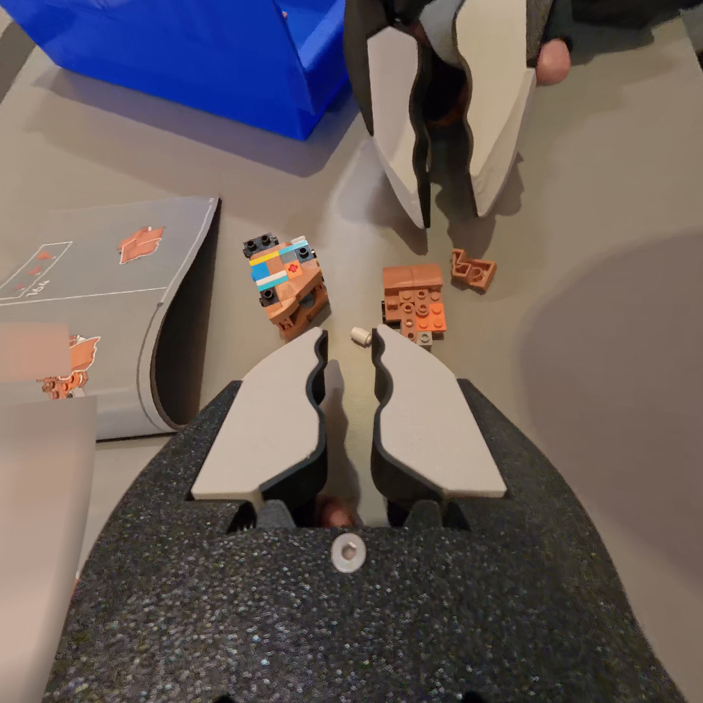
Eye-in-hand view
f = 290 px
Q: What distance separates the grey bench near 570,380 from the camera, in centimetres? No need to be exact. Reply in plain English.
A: In camera coordinates, the grey bench near 570,380 has a depth of 15 centimetres.
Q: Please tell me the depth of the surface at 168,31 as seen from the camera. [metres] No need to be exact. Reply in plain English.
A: From the lens, the surface at 168,31 is about 0.18 metres away.
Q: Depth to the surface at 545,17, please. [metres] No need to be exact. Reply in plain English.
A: Measured from the camera, the surface at 545,17 is 0.11 metres away.
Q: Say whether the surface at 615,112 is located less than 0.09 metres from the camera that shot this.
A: no
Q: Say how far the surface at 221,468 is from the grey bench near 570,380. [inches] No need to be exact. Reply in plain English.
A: The surface at 221,468 and the grey bench near 570,380 are 7 inches apart.
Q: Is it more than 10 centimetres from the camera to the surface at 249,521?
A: no
